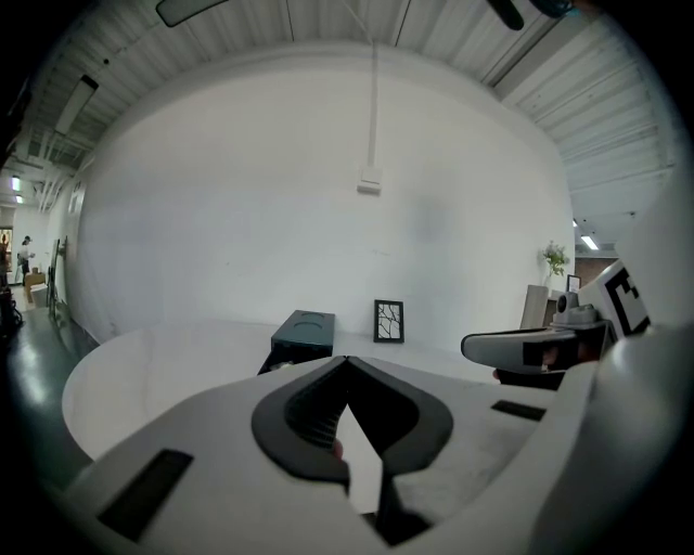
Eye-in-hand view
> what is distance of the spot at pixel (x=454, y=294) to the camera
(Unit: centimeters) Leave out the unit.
61.5
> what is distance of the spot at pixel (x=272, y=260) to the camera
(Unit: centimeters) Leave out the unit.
56.4
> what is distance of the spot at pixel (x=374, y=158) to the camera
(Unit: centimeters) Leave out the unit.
55.5
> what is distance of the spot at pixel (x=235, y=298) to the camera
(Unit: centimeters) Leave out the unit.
56.5
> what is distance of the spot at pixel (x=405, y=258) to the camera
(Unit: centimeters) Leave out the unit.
59.2
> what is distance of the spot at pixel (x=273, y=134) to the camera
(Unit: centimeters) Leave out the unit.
52.0
